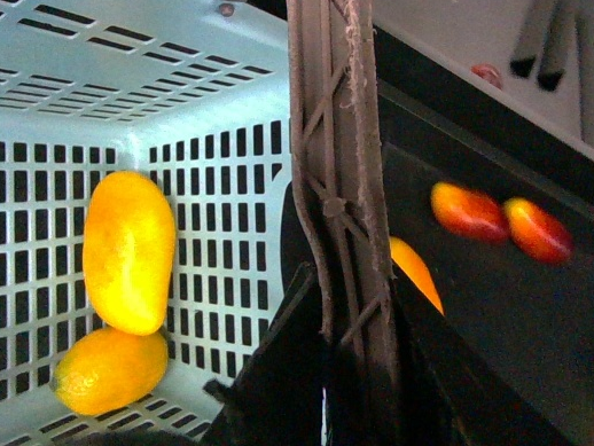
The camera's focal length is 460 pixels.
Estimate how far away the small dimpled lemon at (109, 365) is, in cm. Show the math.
Actual size ≈ 5.5 cm
Endpoints: (93, 332), (128, 404)
Size in the image = √((128 - 93)² + (404 - 332)²) = 80 px
Distance from the camera = focal length × actual size / size in the image = 460 × 5.5 / 80 = 31.6 cm
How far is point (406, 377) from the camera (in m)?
0.071
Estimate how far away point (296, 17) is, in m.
0.079
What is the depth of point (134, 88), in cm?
26.8
